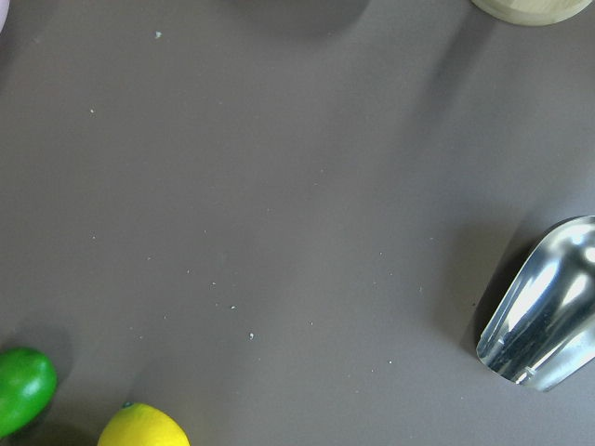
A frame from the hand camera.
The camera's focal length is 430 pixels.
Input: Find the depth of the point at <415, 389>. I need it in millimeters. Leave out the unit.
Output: 349
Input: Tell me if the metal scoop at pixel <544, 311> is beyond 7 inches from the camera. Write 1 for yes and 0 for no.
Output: 1
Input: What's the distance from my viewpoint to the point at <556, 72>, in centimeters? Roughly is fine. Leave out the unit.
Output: 37
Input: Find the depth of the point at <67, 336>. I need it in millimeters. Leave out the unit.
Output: 340
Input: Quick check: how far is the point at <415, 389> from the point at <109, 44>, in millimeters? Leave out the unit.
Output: 377
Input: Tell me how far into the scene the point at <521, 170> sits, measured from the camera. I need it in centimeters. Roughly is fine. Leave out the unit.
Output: 36
